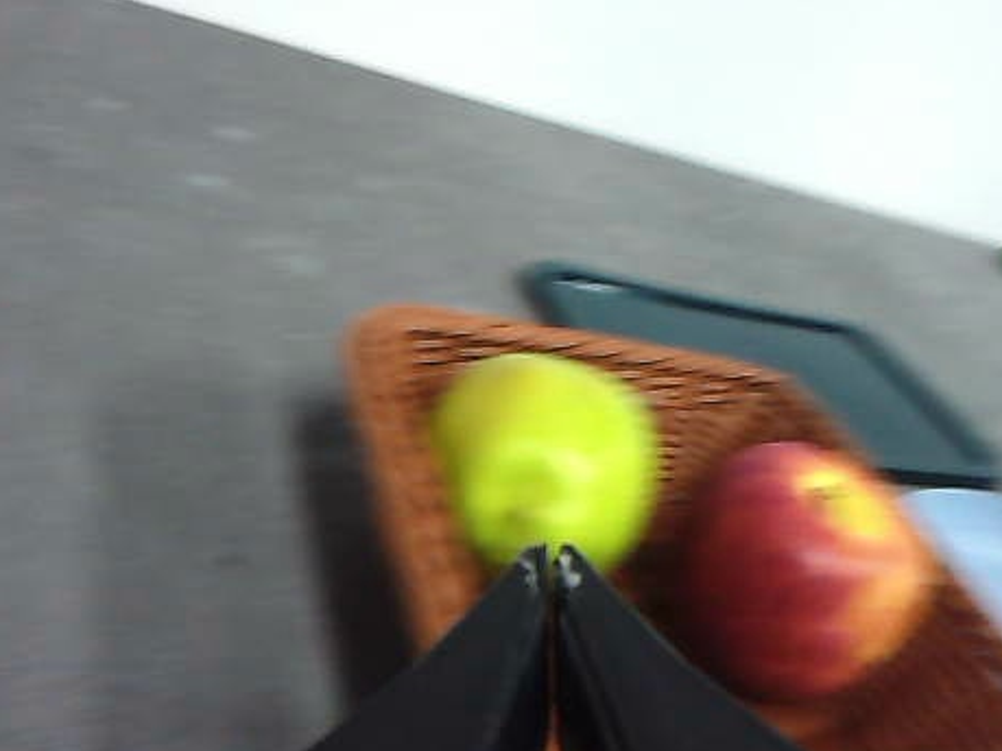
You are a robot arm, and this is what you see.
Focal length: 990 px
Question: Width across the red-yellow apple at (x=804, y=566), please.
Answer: Approximately 70mm.

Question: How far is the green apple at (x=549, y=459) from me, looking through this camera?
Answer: Approximately 264mm.

